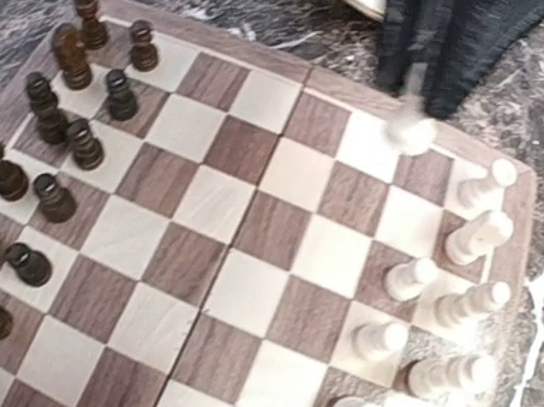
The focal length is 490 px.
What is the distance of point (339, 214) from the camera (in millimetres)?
222

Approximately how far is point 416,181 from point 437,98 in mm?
118

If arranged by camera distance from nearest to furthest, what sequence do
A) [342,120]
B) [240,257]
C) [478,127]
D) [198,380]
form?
1. [198,380]
2. [240,257]
3. [342,120]
4. [478,127]

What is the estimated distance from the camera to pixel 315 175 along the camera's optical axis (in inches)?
8.97

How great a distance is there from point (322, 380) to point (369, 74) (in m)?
0.19

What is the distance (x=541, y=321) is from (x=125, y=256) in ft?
0.74

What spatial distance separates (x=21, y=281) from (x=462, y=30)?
0.609ft

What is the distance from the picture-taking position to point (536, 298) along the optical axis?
0.25 meters

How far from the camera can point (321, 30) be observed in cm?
30.0

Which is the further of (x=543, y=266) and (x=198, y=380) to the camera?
(x=543, y=266)

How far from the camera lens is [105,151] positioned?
0.22 metres

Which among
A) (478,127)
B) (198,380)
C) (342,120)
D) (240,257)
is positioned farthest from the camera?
(478,127)

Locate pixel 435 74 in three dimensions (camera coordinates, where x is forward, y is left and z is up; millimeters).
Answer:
(119, -43, 33)

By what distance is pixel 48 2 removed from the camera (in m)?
0.28

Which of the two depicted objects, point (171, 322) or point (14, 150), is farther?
point (14, 150)

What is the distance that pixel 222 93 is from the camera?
23.9 centimetres

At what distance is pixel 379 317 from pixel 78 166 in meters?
0.15

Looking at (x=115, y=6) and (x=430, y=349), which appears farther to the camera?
(x=115, y=6)

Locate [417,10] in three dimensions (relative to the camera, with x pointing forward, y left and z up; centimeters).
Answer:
(11.9, -4.0, 5.1)

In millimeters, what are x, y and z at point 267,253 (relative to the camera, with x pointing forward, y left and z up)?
(210, 2, -22)

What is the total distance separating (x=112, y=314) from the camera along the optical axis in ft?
0.62

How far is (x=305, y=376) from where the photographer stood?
0.19 m

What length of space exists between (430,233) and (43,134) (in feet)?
0.62
